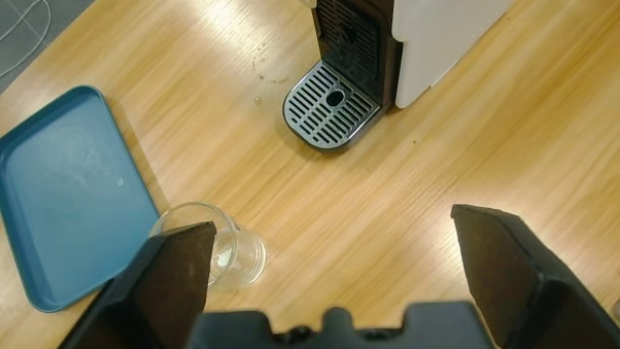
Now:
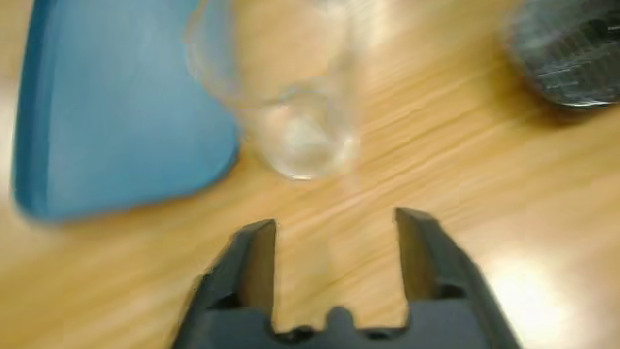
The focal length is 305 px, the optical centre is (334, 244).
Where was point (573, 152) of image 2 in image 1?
[351, 167]
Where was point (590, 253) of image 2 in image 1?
[373, 220]
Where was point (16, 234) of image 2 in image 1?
[40, 324]
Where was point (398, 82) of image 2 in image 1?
[246, 156]
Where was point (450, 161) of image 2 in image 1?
[288, 193]
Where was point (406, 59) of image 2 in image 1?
[246, 140]
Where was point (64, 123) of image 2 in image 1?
[46, 243]
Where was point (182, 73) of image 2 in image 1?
[114, 188]
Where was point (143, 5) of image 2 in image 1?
[71, 150]
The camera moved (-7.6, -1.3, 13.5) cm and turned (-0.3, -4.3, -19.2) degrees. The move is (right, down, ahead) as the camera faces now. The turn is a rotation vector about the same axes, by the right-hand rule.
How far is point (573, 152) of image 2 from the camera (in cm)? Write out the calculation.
Same point in image 1: (351, 167)
Lens distortion: small
Without the rotation = (351, 167) rotated by (0.3, 4.3, 19.2) degrees = (399, 178)
Parallax in x = 399 - 573 = -174 px
Pixels from centre = 399 - 334 = 65 px
Depth = (focal length · move right - pixels from centre · move ahead) / parallax = (305 · (-7.6) - 65 · 13.5) / (-174) = (-2318 - 877.5) / (-174) = -3195.5 / (-174) = 18.4 cm
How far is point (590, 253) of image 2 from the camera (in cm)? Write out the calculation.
Same point in image 1: (373, 220)
Lens distortion: small
Without the rotation = (373, 220) rotated by (0.3, 4.3, 19.2) degrees = (402, 236)
Parallax in x = 402 - 590 = -188 px
Pixels from centre = 402 - 334 = 68 px
Depth = (focal length · move right - pixels from centre · move ahead) / parallax = (305 · (-7.6) - 68 · 13.5) / (-188) = (-2318 - 918) / (-188) = -3236 / (-188) = 17.2 cm
